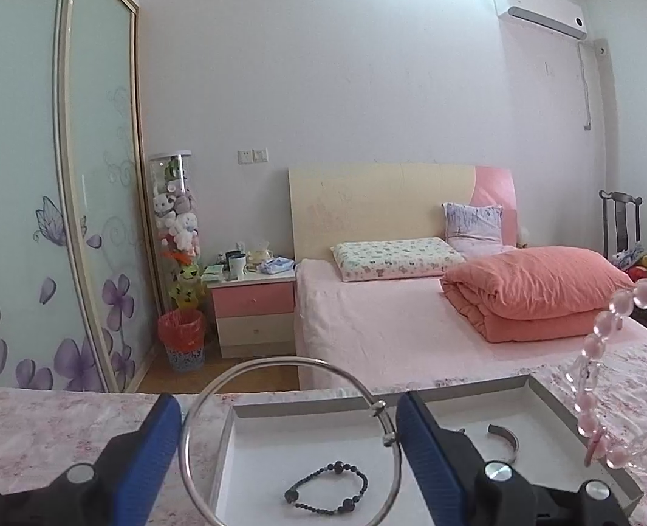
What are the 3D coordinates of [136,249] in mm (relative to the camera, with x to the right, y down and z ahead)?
(-1055, -96, 1933)

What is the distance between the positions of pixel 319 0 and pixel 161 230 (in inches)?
68.75

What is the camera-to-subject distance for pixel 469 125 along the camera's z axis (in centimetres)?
223.1

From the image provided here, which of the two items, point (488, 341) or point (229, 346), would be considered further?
point (229, 346)

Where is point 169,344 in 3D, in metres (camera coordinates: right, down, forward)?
(-0.812, 0.421, 1.825)

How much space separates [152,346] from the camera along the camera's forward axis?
200.0 cm

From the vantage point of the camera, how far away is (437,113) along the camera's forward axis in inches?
86.42

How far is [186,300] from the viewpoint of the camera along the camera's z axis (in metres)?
2.038

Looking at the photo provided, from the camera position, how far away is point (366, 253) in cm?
196.1

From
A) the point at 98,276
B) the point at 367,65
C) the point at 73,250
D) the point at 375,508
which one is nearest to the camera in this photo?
the point at 375,508

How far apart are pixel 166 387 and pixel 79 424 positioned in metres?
1.534

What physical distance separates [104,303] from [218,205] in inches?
36.74

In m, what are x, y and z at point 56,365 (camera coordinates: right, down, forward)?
(-0.968, 0.351, 1.067)

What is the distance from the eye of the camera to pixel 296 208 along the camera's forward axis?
7.037ft

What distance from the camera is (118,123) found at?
5.615 ft

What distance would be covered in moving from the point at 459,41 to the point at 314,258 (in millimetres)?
1804

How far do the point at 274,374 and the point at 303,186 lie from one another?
41.76 inches

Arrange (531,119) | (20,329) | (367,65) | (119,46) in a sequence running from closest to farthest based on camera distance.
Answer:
(20,329)
(119,46)
(367,65)
(531,119)

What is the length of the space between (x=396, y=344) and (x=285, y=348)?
37.78 inches

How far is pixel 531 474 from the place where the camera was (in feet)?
0.822

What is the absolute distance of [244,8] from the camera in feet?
6.287

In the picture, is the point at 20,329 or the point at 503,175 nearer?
the point at 20,329
